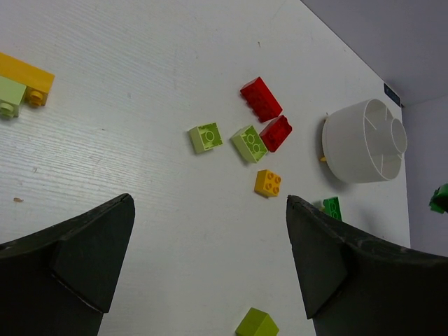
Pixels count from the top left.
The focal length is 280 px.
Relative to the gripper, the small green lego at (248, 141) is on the right.
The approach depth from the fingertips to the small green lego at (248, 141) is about 19.4 cm.
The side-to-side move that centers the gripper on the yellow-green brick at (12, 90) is 16.3 cm to the left.
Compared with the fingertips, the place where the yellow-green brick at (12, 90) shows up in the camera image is higher.
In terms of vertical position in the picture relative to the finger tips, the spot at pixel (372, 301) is further down.
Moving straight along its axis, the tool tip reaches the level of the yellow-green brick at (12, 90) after 10.8 cm.
